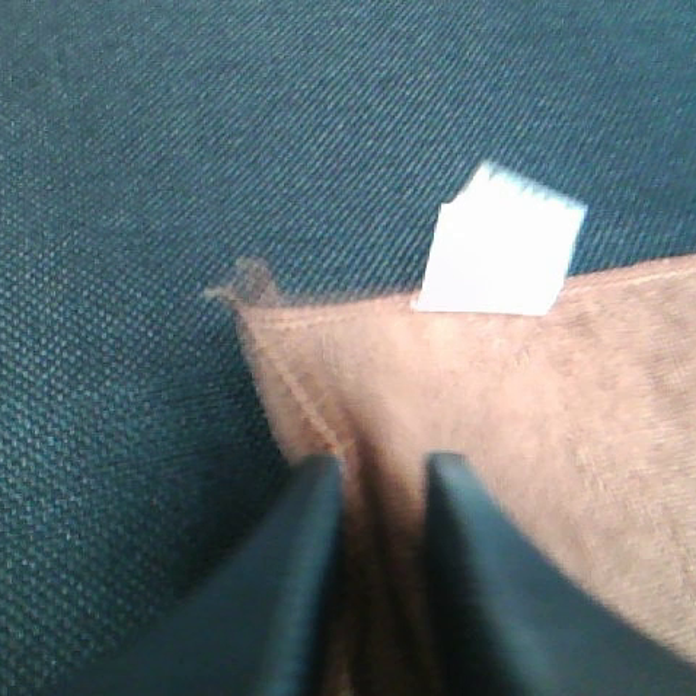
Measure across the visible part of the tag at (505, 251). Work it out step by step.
Real size: about 3.4 cm
Edges: (434, 230), (567, 271)
Size in pixels = sqrt((567 - 434)^2 + (271 - 230)^2) = 139 px
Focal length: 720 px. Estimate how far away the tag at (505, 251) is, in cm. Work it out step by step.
Depth = focal length * real size / size in pixels = 720 * 3.4 / 139 = 17.6 cm
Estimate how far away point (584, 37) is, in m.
0.223
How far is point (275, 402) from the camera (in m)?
0.145
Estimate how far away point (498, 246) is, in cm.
17.4
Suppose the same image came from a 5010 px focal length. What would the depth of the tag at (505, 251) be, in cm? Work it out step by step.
Depth = focal length * real size / size in pixels = 5010 * 3.4 / 139 = 122.5 cm
